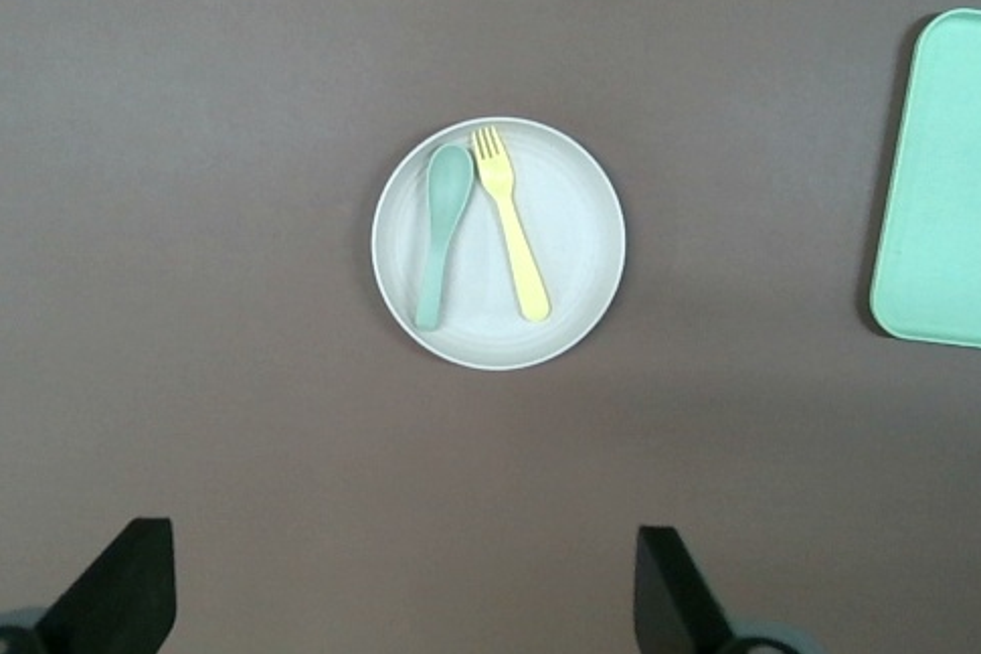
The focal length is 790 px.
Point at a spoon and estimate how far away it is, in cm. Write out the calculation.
Pixel: (452, 173)
Edges: (420, 326), (456, 146)
Size in pixels = sqrt((456 - 420)^2 + (326 - 146)^2) = 184 px
Actual size: about 14.6 cm
Distance = focal length * actual size / size in pixels = 790 * 14.6 / 184 = 62.7 cm
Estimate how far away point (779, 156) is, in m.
0.64
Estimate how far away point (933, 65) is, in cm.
62.5
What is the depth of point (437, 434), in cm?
65.5
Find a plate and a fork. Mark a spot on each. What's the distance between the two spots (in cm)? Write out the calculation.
Plate: pixel (567, 205), depth: about 63.3 cm
Fork: pixel (496, 173), depth: about 62.3 cm
Difference across the image: about 6.3 cm
Depth difference = 63.3 - 62.3 = 1.0 cm
Distance = sqrt(difference across the image^2 + depth difference^2) = sqrt(6.3^2 + 1.0^2) = 6.4 cm
